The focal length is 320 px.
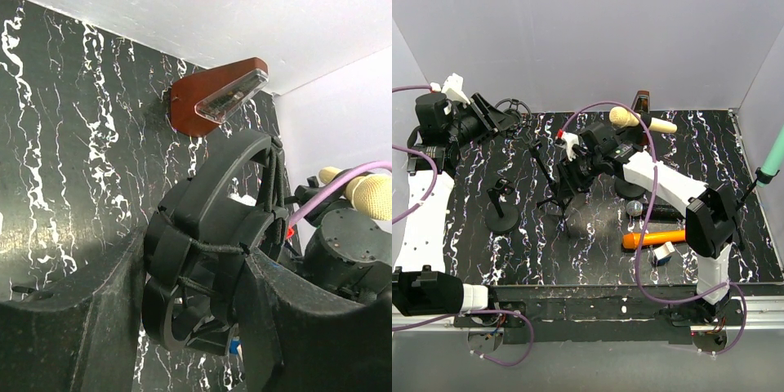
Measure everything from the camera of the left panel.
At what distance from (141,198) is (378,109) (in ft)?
2.137

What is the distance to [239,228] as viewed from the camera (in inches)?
5.26

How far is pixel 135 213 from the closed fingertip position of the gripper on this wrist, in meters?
0.416

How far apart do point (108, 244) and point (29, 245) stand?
11.7 centimetres

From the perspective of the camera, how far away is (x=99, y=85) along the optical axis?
1.810 feet

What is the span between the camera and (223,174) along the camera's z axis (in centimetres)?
12.2

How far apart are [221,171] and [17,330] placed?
98 millimetres

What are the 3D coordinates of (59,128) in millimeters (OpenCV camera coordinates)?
(-209, -103, 486)

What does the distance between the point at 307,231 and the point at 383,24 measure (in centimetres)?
54.0

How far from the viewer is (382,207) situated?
1.071 feet

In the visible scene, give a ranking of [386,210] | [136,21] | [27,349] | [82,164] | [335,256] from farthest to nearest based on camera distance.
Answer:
1. [136,21]
2. [82,164]
3. [386,210]
4. [335,256]
5. [27,349]

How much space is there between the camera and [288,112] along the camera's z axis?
98.7 centimetres

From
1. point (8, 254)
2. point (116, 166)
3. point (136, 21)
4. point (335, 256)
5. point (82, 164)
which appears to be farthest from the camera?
point (136, 21)

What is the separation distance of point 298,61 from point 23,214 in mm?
737

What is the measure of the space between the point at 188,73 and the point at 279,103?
397mm

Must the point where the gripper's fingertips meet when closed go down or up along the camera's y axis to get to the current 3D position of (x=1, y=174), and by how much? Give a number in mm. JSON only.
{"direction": "up", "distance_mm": 47}

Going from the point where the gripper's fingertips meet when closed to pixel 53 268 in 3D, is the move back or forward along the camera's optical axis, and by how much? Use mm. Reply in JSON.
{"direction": "forward", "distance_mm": 291}

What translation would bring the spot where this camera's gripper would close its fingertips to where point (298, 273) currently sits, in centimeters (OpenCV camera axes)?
(10.7, 5.9, 17.5)

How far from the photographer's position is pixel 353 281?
11.38 inches

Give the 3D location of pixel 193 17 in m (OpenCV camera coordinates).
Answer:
(-0.004, -0.335, 0.600)

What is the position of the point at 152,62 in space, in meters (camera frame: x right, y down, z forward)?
(-0.088, -0.273, 0.653)

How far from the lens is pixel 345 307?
0.033 m

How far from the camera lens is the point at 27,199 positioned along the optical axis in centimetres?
43.5

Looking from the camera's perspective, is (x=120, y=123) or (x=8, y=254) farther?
(x=120, y=123)

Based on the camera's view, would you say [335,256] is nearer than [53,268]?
Yes

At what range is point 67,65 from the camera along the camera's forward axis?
1.691ft

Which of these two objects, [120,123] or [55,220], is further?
[120,123]
